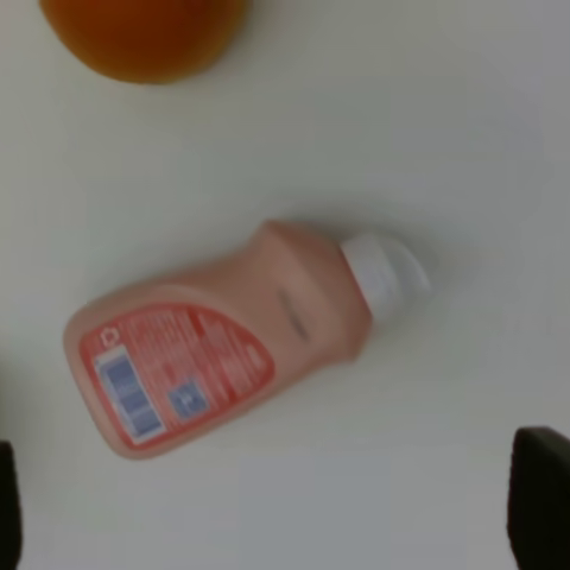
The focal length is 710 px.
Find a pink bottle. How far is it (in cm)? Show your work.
Location: (173, 355)
Opposite edges: (84, 399), (399, 243)
Span in the image = √((399 - 84)² + (399 - 243)²) = 352 px
True span ≈ 11.7 cm
Distance from the camera = focal length × true span / span in the image = 710 × 11.7 / 352 = 23.6 cm
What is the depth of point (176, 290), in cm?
23.5
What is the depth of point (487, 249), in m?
0.245
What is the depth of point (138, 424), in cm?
23.3
